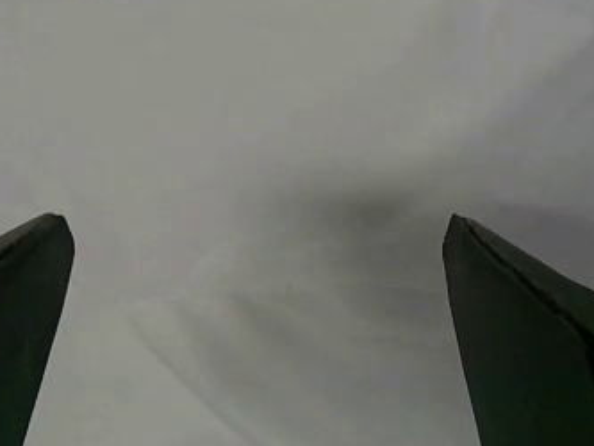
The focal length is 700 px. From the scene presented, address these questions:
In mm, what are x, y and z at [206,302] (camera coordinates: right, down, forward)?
(-35, 30, 276)

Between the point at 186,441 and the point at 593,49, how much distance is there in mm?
222

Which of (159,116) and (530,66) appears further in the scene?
(159,116)

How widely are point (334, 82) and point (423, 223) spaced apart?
2.11 inches

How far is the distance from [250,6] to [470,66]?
76 mm

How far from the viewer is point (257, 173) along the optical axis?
0.248 m

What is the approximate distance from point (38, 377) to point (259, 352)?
141 mm

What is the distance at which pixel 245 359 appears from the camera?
10.84 inches

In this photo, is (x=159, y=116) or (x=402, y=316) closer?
(x=402, y=316)

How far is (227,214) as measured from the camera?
25.9 centimetres

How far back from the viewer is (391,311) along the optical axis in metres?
0.240

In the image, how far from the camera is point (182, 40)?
0.802ft

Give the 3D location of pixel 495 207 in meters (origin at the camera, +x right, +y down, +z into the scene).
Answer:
(0.060, -0.005, 0.213)

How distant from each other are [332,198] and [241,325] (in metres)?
0.067

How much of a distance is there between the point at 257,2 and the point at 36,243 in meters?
0.129

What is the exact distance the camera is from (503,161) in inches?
8.19

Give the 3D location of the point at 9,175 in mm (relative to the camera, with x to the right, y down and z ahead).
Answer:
(-127, -21, 304)

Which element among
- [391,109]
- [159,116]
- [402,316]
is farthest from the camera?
[159,116]

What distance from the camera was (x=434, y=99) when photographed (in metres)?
0.211

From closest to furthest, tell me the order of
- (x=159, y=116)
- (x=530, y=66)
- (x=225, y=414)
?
(x=530, y=66), (x=159, y=116), (x=225, y=414)

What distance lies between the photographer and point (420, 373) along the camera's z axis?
24.3 cm

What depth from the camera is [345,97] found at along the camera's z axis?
0.736ft

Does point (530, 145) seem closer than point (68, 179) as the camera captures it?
Yes
